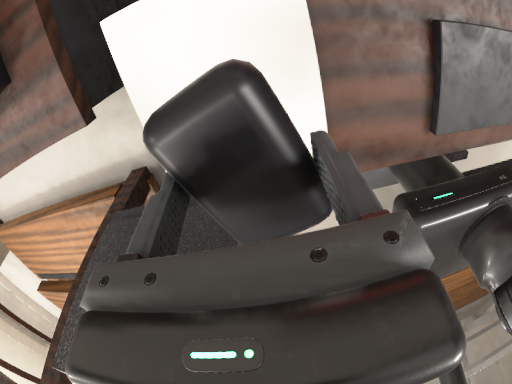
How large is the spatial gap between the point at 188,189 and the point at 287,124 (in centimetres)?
6.2

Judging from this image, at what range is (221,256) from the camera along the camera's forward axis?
0.070m

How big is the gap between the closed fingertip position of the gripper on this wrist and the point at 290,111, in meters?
0.150

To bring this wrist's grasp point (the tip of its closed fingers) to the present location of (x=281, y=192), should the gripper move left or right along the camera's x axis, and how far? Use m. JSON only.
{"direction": "right", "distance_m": 0.019}

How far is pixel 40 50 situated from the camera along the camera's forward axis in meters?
0.268

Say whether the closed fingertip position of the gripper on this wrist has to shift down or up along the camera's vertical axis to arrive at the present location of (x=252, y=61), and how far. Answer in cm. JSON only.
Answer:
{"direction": "up", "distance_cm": 11.9}

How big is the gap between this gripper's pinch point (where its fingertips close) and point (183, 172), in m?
0.045

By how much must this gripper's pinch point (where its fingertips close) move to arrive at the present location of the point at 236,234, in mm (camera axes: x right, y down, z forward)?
(-7, 46, 0)

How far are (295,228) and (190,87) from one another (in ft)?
0.328

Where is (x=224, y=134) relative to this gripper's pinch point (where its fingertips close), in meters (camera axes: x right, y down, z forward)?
(-0.009, -0.006, -0.043)

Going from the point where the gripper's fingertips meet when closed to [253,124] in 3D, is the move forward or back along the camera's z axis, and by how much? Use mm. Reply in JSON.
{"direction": "back", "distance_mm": 46}

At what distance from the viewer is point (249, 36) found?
221mm

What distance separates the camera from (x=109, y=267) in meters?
0.076

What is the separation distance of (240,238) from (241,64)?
0.338 feet

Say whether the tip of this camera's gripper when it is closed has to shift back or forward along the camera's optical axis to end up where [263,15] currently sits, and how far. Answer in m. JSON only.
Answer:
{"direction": "forward", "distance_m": 0.053}

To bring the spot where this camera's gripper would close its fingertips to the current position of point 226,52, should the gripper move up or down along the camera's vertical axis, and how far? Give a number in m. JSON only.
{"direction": "up", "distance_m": 0.127}

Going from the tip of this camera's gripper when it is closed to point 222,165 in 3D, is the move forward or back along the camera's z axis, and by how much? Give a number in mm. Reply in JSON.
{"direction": "back", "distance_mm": 33}

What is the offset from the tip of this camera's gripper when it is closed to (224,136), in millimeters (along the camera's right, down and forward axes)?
(-9, -6, -43)

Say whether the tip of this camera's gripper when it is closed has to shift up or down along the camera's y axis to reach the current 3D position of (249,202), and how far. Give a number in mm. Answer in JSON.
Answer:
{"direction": "down", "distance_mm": 25}

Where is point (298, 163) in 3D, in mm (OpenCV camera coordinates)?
(21, -14, 123)
